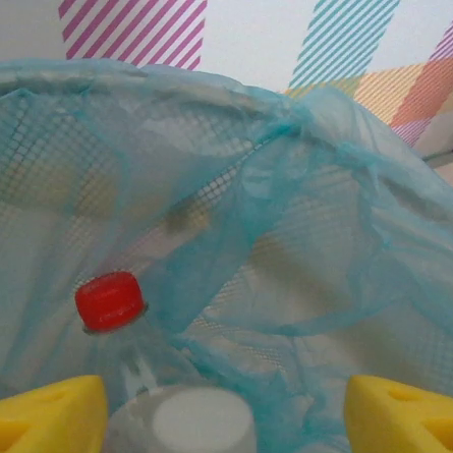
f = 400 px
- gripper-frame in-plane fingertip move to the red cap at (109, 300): 5 centimetres to the left; 3 centimetres down.
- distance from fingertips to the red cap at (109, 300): 11 centimetres.
